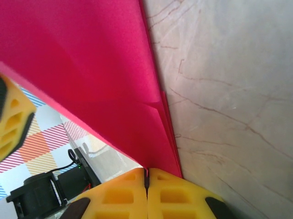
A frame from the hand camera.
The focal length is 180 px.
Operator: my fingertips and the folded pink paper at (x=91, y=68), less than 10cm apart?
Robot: yes
